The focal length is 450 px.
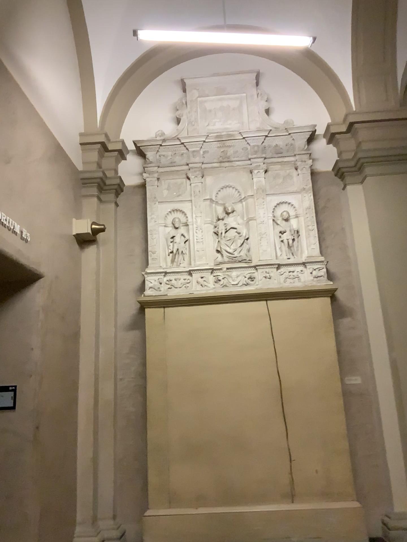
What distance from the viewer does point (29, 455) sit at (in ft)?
12.5

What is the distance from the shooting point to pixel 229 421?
4875 mm

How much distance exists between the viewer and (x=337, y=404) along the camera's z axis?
4859 mm

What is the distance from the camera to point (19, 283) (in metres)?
4.08

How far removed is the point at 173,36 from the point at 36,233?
82.5 inches

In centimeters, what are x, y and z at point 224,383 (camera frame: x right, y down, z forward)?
(24, 130, 498)

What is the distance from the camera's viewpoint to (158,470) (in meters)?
4.81

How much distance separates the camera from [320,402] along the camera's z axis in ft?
16.0

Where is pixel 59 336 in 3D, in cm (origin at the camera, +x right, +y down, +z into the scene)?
(-139, 69, 438)

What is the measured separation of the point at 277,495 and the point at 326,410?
100cm

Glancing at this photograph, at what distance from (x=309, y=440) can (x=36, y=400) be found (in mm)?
2789

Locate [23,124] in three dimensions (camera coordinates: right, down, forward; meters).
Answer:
(-1.53, -1.20, 3.86)

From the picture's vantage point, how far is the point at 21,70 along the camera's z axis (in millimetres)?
3908

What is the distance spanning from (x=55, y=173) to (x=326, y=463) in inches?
161

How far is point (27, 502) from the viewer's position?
368cm

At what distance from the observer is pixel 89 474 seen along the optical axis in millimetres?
4754

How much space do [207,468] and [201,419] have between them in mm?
490
